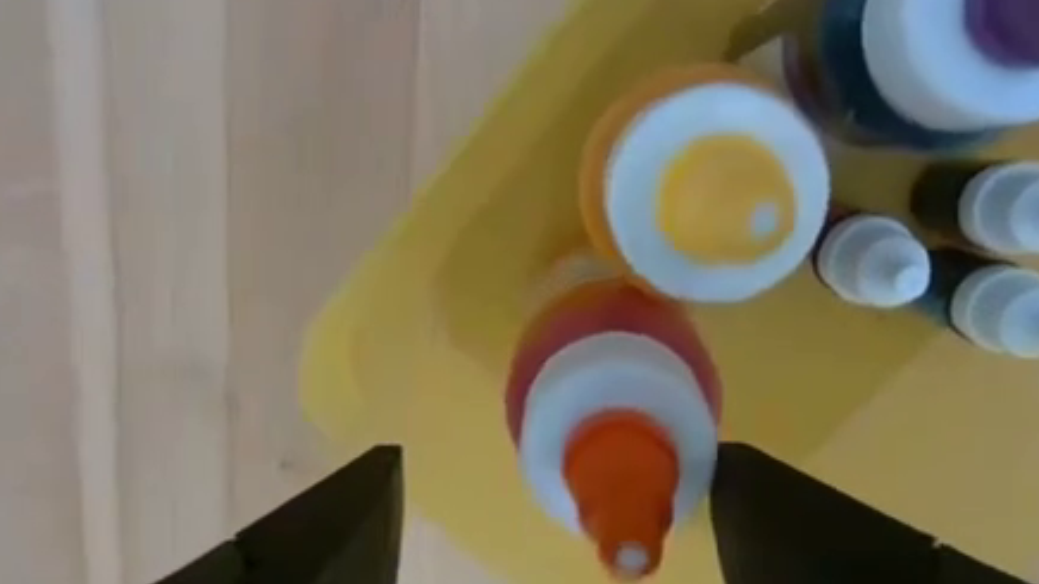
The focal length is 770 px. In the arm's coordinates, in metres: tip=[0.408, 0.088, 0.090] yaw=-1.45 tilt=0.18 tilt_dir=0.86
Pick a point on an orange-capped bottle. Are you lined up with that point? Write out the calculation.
Orange-capped bottle: pixel (613, 423)
Spot straight below the gripper: (566, 477)
Gap right in the image ≈ 0.006 m
Gap up in the image ≈ 0.010 m
Image right, in the arm's axes = (cos(yaw), sin(yaw)) = (cos(-1.45), sin(-1.45)) = (0.121, -0.993)
Image up, in the arm's axes = (-sin(yaw), cos(yaw)) = (0.993, 0.121)
Move = gap right × image right + gap up × image up = 0.006 × (0.121, -0.993) + 0.010 × (0.993, 0.121) = (0.011, -0.005) m
Goal = tip + move = (0.408, 0.088) + (0.011, -0.005) = (0.419, 0.083) m
Distance to move = √(0.011² + (-0.005)²) = 0.012 m
Lined up (within 0.02 m)? 0.012 < 0.02, so yes
